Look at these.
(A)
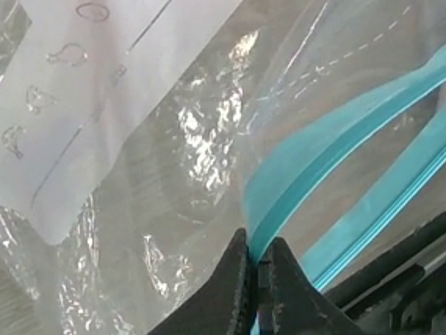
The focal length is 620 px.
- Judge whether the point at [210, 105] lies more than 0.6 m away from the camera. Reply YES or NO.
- NO
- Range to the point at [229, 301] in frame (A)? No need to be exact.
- I'd say 0.10 m.
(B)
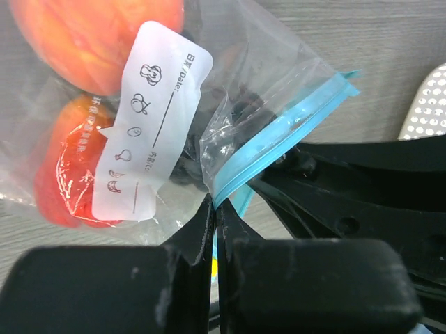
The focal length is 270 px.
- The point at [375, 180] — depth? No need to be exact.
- It's about 0.12 m away.
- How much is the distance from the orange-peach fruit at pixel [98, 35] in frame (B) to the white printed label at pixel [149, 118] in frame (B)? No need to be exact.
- The distance is about 0.06 m.
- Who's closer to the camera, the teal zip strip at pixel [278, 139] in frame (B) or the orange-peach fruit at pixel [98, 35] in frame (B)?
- The teal zip strip is nearer.
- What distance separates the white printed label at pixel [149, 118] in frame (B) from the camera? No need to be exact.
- Roughly 0.14 m.
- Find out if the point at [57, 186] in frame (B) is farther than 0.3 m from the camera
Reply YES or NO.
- NO
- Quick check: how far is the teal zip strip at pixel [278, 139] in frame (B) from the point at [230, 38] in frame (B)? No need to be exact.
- They're about 0.13 m apart.
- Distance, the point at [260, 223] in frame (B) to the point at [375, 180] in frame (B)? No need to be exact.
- Estimated: 0.18 m.
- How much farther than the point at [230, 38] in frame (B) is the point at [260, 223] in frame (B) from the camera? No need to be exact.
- The point at [260, 223] in frame (B) sits 0.08 m further back.
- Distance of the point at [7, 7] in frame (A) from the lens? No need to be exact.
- 0.21 m from the camera.
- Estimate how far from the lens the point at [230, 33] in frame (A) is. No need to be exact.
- 0.28 m or so.
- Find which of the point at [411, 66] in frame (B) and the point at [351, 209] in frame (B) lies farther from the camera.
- The point at [411, 66] in frame (B) is further.
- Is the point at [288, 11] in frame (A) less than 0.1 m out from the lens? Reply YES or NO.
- NO
